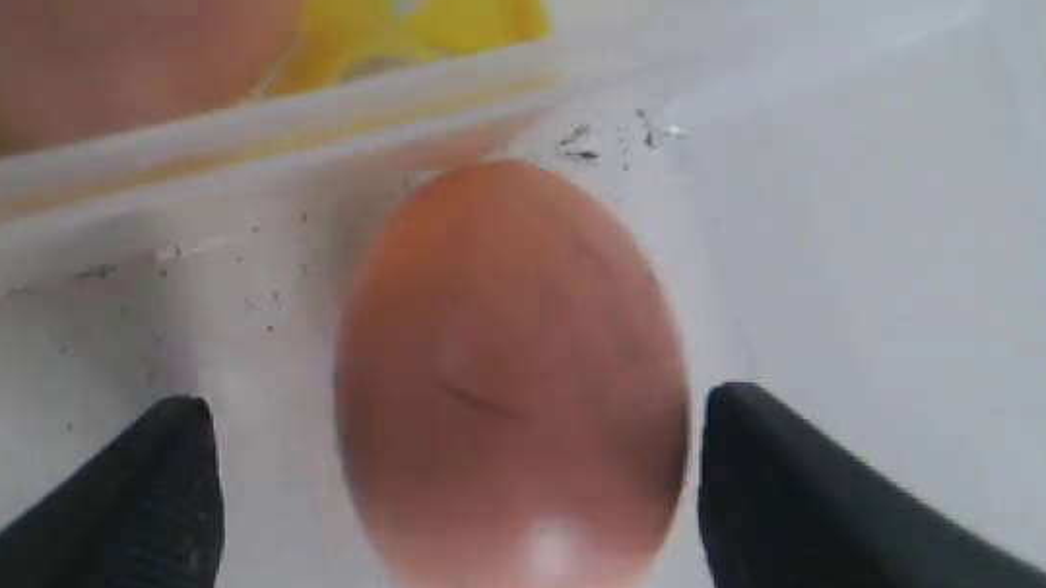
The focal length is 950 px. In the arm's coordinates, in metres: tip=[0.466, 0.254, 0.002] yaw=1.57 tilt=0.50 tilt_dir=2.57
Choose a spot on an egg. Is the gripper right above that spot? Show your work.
Egg: pixel (509, 396)
Going straight down, the gripper lands at: (456, 463)
Gap right in the picture ≈ -0.001 m
Gap up in the picture ≈ 0.012 m
Picture right, in the arm's axes = (cos(yaw), sin(yaw)) = (cos(1.57), sin(1.57)) = (0.001, 1.000)
Picture up, in the arm's axes = (-sin(yaw), cos(yaw)) = (-1.000, 0.001)
Move = gap right * picture right + gap up * picture up = -0.001 * (0.001, 1.000) + 0.012 * (-1.000, 0.001) = (-0.012, -0.001) m
Goal = tip + move = (0.466, 0.254) + (-0.012, -0.001) = (0.454, 0.253) m
Distance to move = sqrt((-0.012)^2 + (-0.001)^2) = 0.012 m
Lined up (within 0.02 m)? 0.012 < 0.02, so yes
